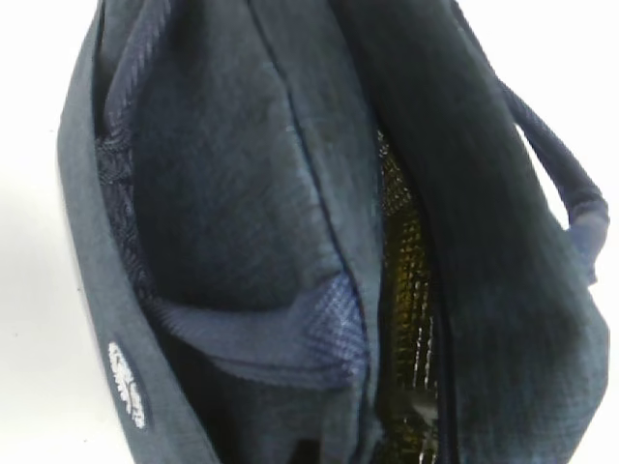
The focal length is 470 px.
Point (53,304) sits 25.9 centimetres from the camera.
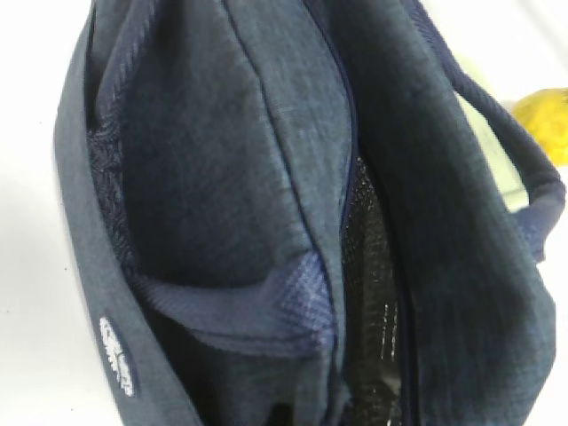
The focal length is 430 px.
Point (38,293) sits 26.0 centimetres from the camera.
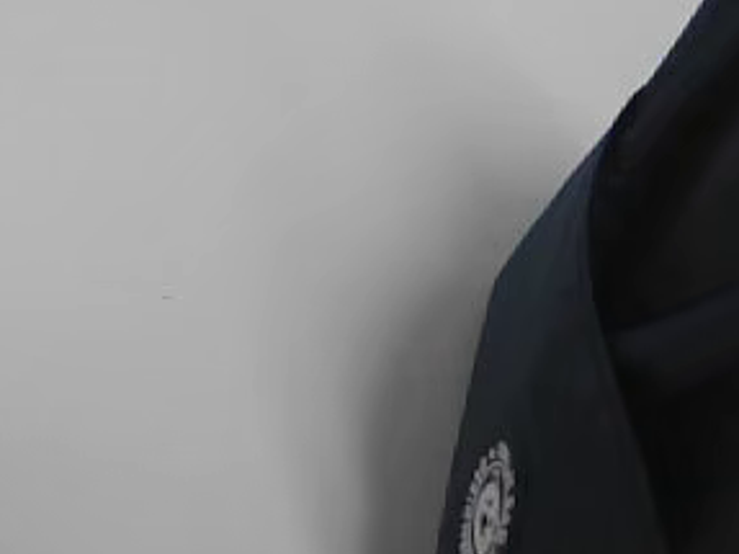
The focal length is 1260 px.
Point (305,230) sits 36.0 centimetres from the camera.
